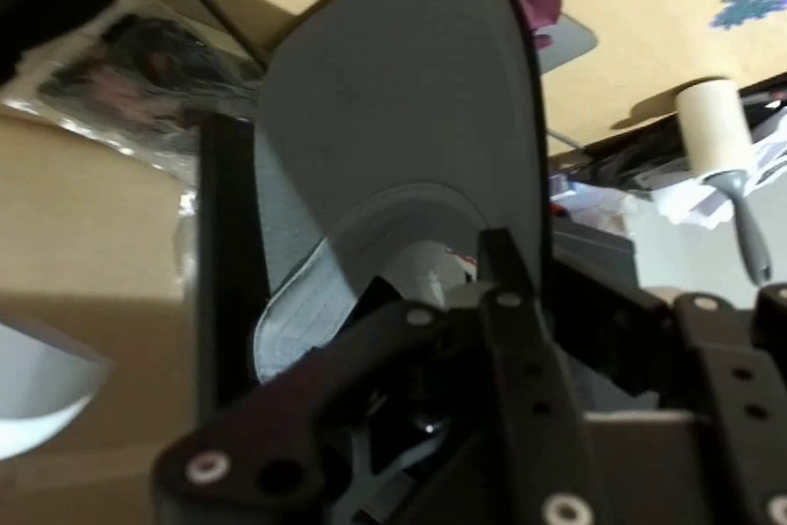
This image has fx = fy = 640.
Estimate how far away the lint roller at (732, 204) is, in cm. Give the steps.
Real size ≈ 22.0 cm
Edge pixels: (703, 83), (751, 279)
Size in the image = √((751 − 703)² + (279 − 83)²) = 202 px
Distance = focal length × real size / size in the image = 640 × 22.0 / 202 = 69.7 cm
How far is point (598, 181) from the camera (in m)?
0.91
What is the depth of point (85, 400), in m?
0.42
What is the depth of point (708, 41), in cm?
63.7
